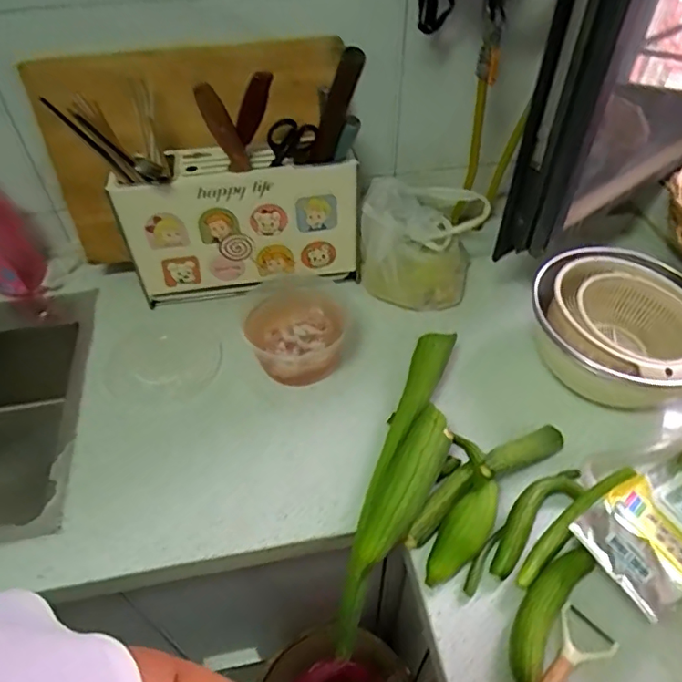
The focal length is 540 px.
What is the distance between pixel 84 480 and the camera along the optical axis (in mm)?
719

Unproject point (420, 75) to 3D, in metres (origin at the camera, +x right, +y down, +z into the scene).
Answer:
(0.129, -0.429, 0.867)

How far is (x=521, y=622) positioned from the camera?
1.826 feet

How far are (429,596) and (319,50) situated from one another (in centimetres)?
75.2

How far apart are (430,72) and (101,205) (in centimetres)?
56.5

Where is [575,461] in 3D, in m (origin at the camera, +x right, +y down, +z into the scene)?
(0.306, 0.158, 0.701)

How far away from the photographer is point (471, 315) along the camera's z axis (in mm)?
925

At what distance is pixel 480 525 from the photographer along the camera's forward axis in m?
0.610

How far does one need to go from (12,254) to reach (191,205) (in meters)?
0.370

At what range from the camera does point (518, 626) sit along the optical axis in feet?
1.823

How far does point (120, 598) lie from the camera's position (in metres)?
0.677

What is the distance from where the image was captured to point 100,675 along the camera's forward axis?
10.69 inches

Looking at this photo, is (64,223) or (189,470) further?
(64,223)

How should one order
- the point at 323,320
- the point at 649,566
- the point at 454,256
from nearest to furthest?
the point at 649,566 < the point at 323,320 < the point at 454,256

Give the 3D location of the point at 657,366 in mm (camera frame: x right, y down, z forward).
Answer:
(392, 31, 665)

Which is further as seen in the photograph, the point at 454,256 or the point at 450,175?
the point at 450,175

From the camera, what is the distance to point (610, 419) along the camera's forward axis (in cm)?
75.8

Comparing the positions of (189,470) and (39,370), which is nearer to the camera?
(189,470)

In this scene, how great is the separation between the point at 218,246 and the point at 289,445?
32.5cm

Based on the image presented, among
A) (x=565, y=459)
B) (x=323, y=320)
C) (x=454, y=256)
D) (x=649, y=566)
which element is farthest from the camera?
(x=454, y=256)

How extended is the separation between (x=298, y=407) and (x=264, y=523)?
0.174 meters

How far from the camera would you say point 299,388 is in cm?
78.9

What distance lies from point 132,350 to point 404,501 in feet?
1.667
